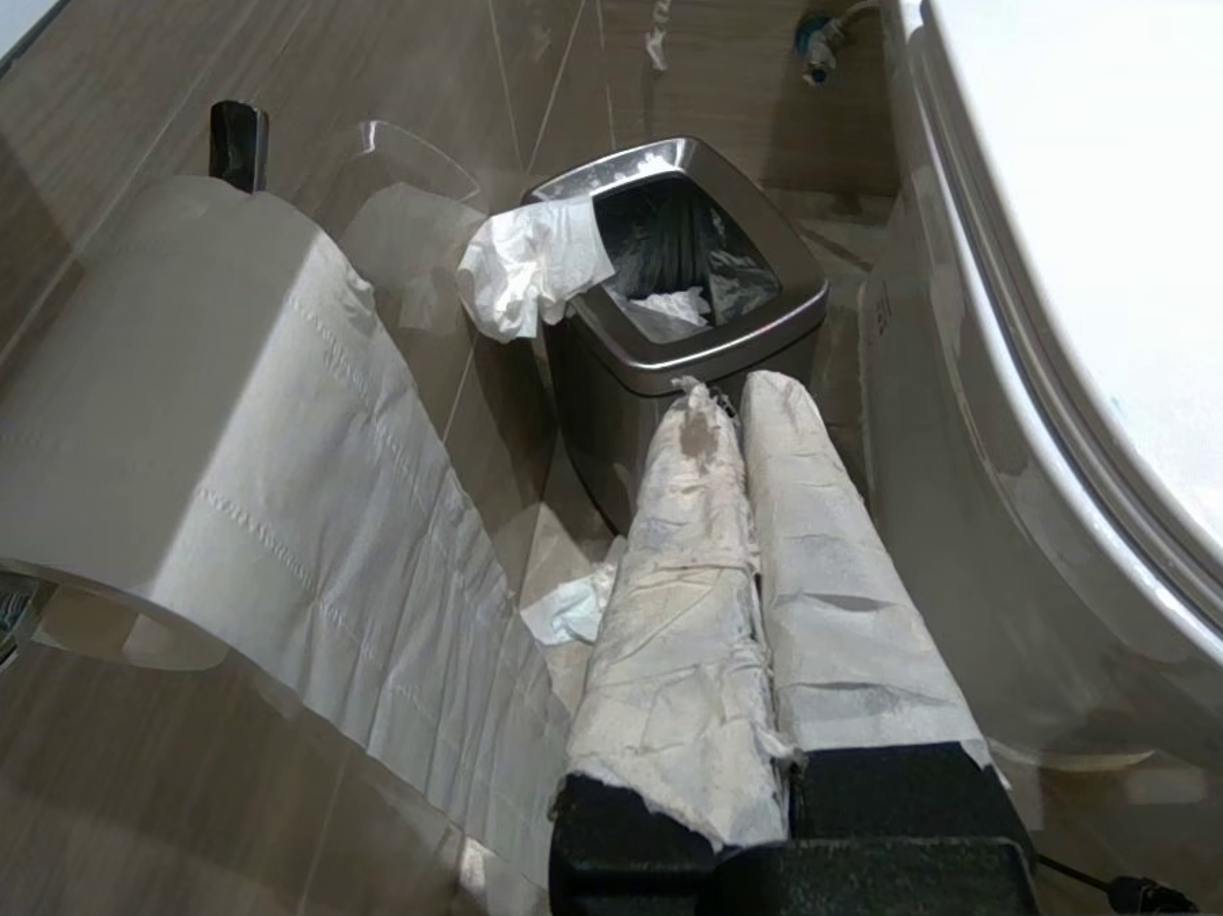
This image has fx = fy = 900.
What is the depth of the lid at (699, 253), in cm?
72.6
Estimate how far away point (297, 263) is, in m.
0.230
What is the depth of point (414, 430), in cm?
29.7
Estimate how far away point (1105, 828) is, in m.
0.751
